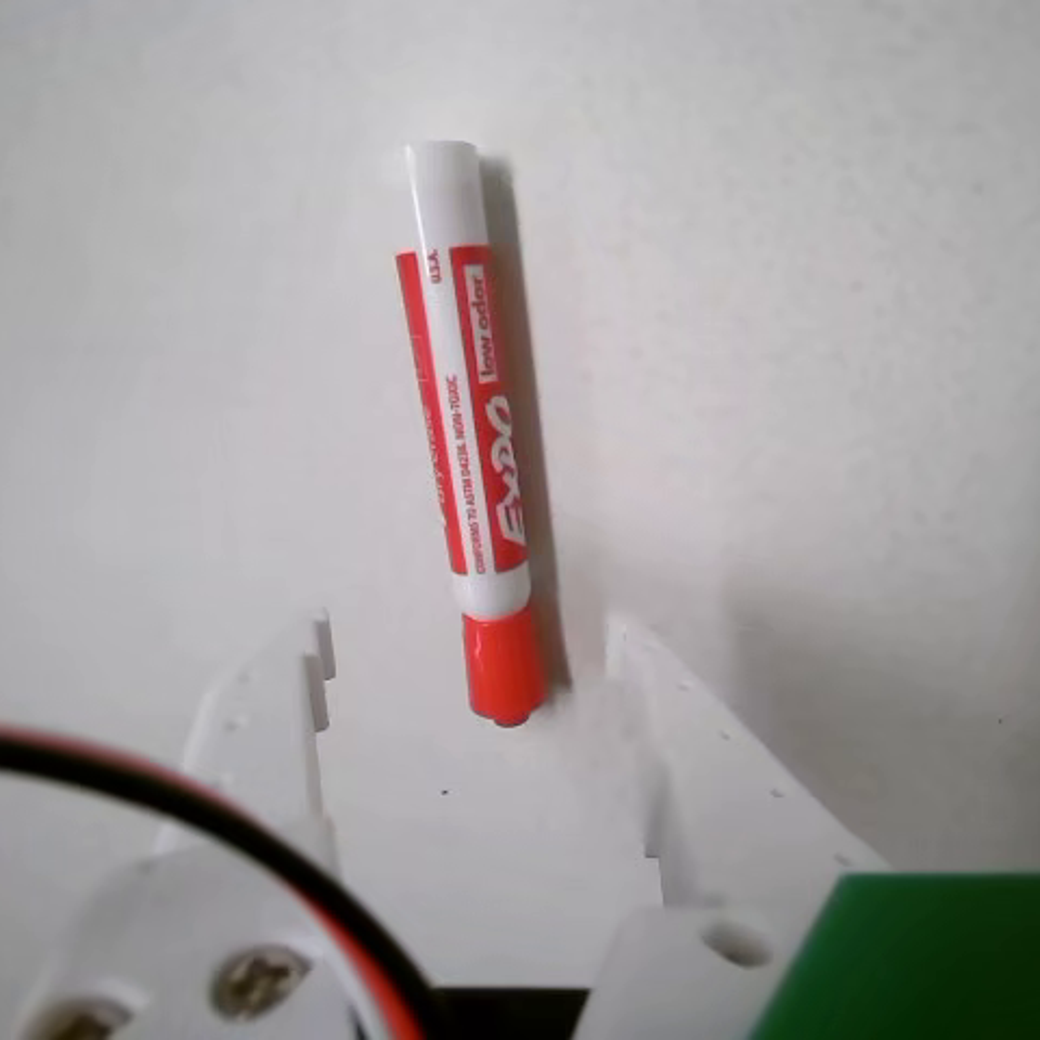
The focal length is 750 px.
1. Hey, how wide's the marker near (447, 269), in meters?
0.017 m.
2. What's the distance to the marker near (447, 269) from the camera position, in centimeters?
13.6 cm.
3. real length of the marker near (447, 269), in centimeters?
11.7 cm.
